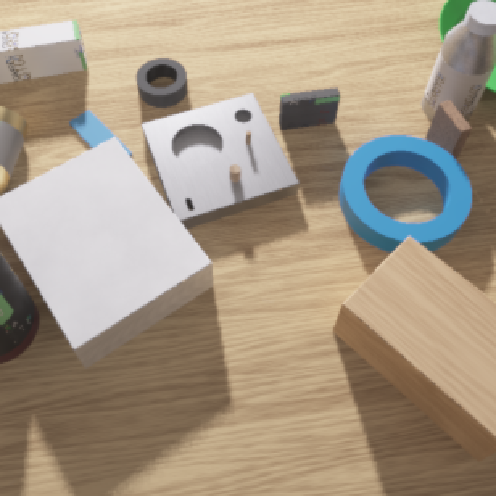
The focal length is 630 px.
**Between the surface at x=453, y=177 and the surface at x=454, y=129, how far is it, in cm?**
4.3

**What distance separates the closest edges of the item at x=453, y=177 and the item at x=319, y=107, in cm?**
4.7

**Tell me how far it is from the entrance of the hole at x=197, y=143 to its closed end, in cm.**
0.9

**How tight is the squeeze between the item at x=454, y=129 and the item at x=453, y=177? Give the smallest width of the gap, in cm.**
0.5

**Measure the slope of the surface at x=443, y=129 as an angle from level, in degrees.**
90

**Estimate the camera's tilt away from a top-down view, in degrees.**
28

